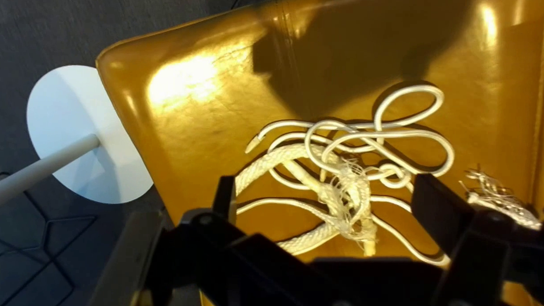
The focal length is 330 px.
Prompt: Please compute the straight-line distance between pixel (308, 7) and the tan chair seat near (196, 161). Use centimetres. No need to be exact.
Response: 22 cm

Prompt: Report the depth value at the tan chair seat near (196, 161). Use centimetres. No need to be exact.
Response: 41 cm

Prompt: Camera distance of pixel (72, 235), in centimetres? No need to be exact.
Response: 155 cm

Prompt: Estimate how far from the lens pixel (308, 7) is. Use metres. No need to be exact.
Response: 0.32 m

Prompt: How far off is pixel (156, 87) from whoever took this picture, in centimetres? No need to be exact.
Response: 38 cm

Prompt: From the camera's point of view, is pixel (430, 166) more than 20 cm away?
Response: yes

